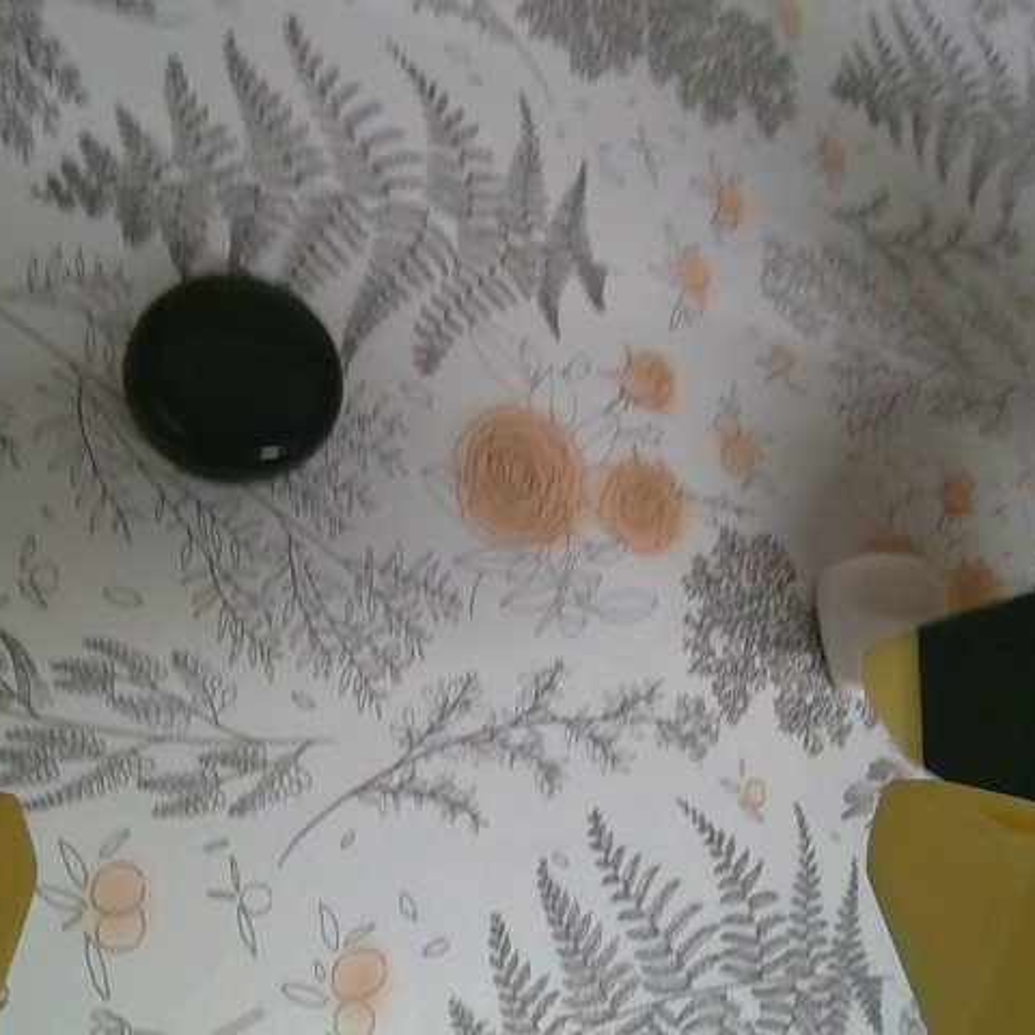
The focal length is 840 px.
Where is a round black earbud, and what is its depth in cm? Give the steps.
Pixel: (229, 378)
Opposite edges: (123, 377), (341, 377)
Span in the image = 341 - 123 = 218 px
True span ≈ 4.9 cm
Distance from the camera = focal length × true span / span in the image = 840 × 4.9 / 218 = 18.9 cm
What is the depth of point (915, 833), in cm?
8.1
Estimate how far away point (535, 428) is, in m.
0.238
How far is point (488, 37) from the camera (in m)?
0.257
